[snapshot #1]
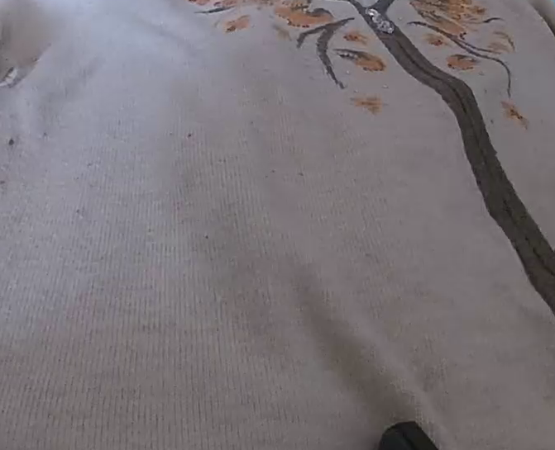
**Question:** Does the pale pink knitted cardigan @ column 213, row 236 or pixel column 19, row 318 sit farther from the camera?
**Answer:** pale pink knitted cardigan @ column 213, row 236

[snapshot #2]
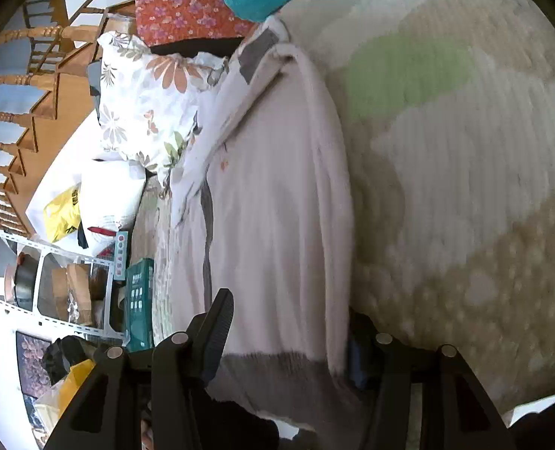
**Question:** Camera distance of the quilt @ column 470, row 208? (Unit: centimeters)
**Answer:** 6.5

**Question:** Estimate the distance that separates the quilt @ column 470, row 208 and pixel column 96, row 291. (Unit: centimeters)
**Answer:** 138.5

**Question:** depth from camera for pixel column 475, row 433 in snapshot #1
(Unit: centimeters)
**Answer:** 10.9

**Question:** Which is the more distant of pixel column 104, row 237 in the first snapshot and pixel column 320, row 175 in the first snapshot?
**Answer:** pixel column 320, row 175 in the first snapshot

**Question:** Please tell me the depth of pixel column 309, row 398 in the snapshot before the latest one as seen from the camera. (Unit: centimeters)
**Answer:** 11.6

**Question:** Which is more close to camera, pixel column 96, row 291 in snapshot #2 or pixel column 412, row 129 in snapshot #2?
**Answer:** pixel column 412, row 129 in snapshot #2

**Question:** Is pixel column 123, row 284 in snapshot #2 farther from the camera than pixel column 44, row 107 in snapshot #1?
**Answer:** yes

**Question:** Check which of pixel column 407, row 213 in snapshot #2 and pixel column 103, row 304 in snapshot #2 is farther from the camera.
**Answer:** pixel column 103, row 304 in snapshot #2

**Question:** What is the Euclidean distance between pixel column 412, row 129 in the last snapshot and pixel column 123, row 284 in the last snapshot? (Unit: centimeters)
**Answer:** 133.9

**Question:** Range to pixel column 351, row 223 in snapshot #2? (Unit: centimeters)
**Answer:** 10.1

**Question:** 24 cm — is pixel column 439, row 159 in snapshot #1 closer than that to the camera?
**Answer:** yes

